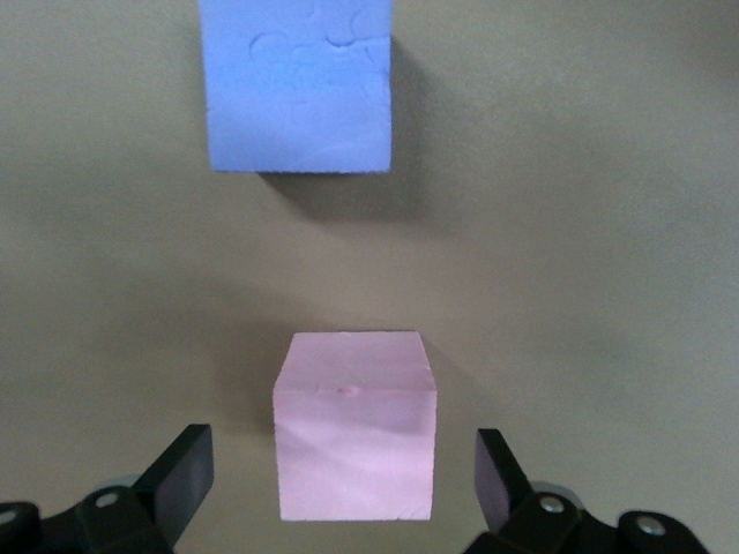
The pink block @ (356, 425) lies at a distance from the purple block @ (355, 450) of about 1.0cm.
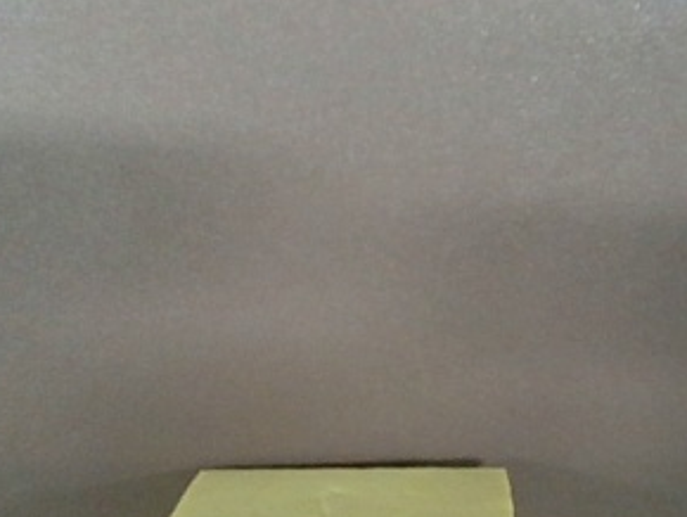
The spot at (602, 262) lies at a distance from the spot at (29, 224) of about 10.7cm.
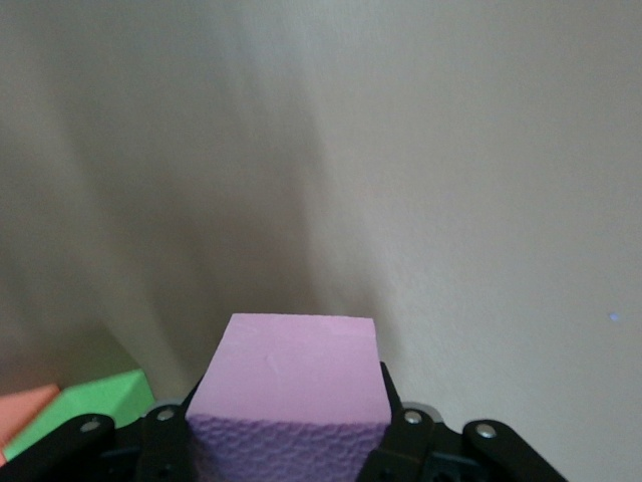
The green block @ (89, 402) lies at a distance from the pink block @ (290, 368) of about 20.0cm.
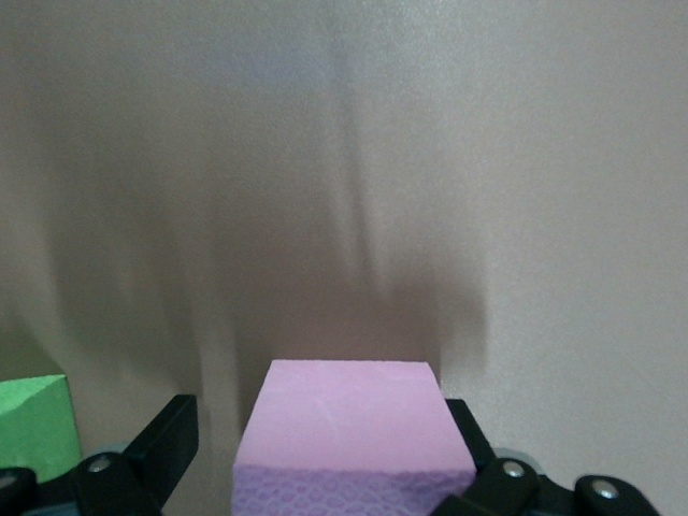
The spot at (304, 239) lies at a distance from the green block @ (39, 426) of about 11.6cm.
